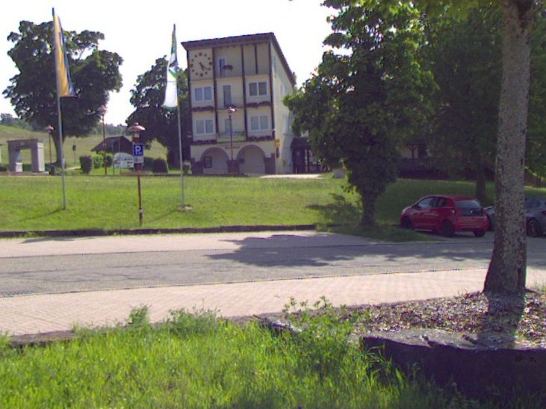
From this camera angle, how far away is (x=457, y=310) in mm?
6489

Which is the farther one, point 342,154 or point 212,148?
point 212,148

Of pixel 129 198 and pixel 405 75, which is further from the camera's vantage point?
pixel 129 198

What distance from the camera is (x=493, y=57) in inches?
1318

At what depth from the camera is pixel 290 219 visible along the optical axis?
29.6 m

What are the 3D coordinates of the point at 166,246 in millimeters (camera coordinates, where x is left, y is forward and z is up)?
(2983, 20419, -1125)

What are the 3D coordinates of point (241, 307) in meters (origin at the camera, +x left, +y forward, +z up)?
(0.42, 9.61, -1.29)

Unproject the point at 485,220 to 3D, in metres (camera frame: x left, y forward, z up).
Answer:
(-7.50, 27.21, -0.54)

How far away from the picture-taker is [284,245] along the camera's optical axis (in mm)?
21645

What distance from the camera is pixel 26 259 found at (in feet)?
54.7

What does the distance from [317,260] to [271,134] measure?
50123mm

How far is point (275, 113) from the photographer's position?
68162 mm

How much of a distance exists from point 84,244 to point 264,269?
6919 millimetres

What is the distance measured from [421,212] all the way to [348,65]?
5941 millimetres

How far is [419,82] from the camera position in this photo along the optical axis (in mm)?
26236

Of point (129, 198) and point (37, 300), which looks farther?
point (129, 198)

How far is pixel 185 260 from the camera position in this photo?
56.3ft

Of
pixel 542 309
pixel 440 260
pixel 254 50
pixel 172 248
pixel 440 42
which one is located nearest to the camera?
pixel 542 309

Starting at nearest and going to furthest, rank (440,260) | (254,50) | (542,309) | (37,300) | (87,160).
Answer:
(542,309) → (37,300) → (440,260) → (254,50) → (87,160)

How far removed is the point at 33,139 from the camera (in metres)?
70.0

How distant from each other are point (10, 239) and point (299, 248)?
877 centimetres

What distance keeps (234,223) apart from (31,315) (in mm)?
19135

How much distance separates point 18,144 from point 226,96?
68.5ft
